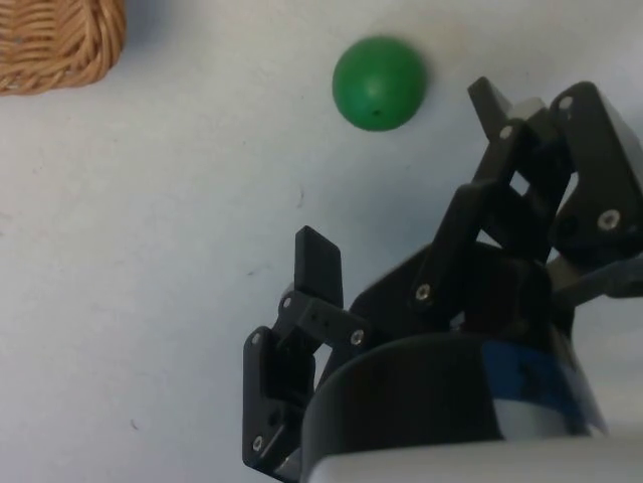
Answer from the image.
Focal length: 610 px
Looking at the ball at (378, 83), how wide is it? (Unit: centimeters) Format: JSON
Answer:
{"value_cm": 4.5}
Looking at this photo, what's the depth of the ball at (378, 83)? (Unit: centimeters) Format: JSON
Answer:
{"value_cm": 27.6}
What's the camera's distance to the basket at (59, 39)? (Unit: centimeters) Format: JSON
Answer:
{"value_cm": 25.2}
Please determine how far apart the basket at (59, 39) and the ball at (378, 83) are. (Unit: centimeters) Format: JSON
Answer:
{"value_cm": 13.5}
